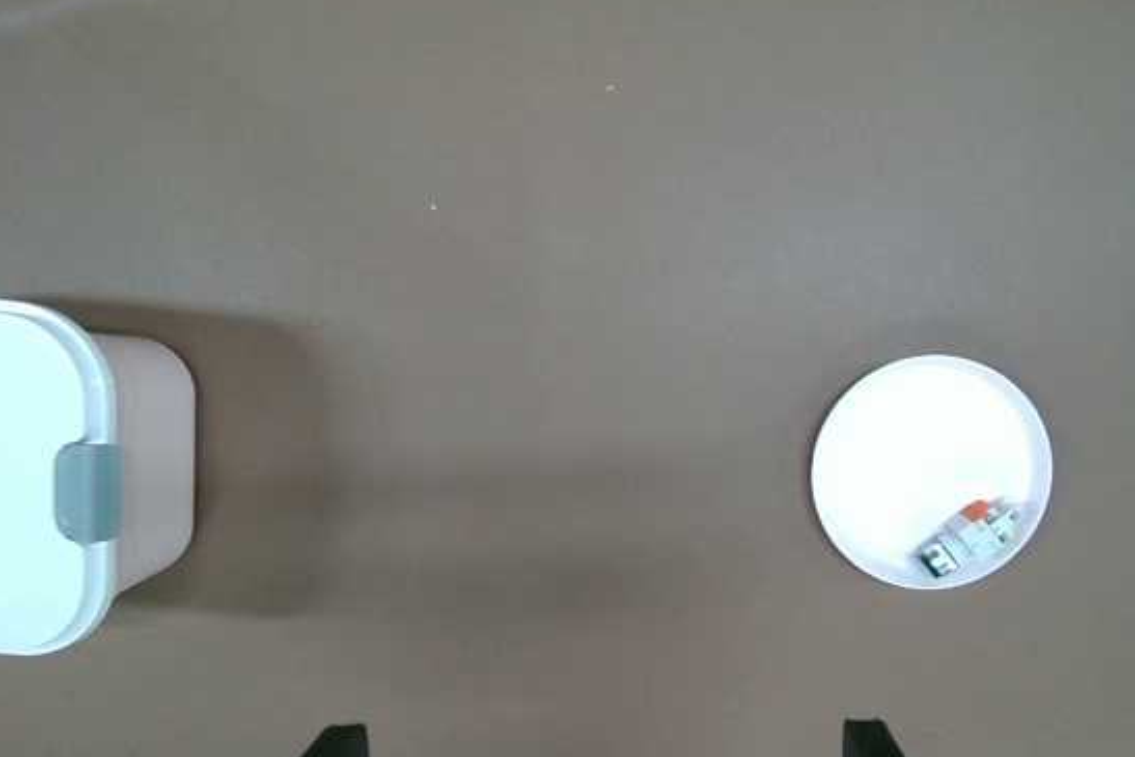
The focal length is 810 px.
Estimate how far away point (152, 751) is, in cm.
71.3
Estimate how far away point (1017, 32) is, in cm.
59.5
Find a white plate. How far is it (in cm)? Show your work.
Pixel: (934, 432)
Edge pixels: (812, 471), (1050, 471)
Size in the image = 1050 − 812 = 238 px
Physical size ≈ 18.4 cm
Distance = focal length × physical size / size in the image = 810 × 18.4 / 238 = 62.6 cm
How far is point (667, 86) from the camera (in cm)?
61.6
